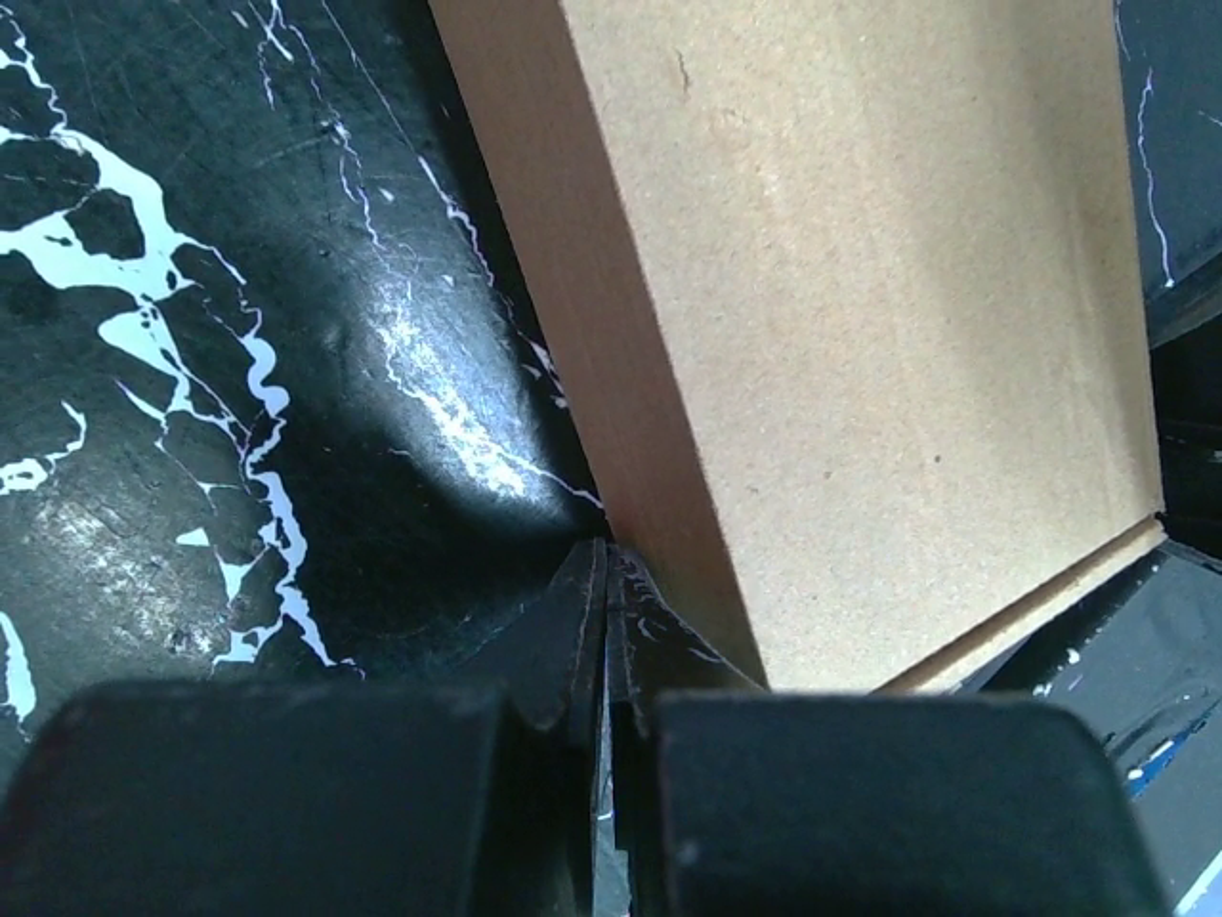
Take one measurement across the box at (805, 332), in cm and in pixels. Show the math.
Real size ~ 10.6 cm
Edges: (555, 357), (1140, 299)
Size in pixels = sqrt((1140 - 555)**2 + (357 - 299)**2) = 588 px
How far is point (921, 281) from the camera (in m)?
0.11
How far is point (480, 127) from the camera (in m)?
0.13
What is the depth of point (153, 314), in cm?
11.7
